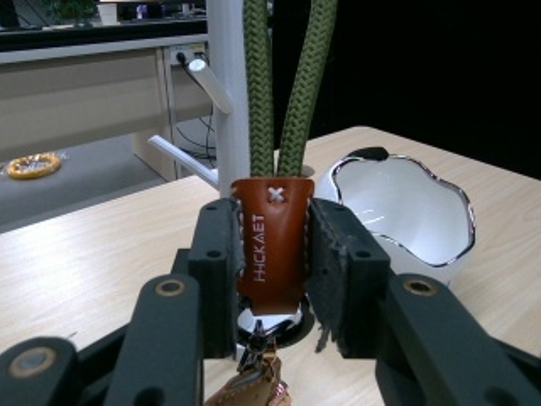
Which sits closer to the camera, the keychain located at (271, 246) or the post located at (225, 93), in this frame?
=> The keychain.
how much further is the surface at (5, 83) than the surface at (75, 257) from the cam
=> 33.1 inches.
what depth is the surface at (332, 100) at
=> 47.4 inches.
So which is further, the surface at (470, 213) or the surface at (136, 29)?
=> The surface at (136, 29).
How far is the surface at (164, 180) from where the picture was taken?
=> 76.0 inches.
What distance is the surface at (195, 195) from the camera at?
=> 19.9 inches.
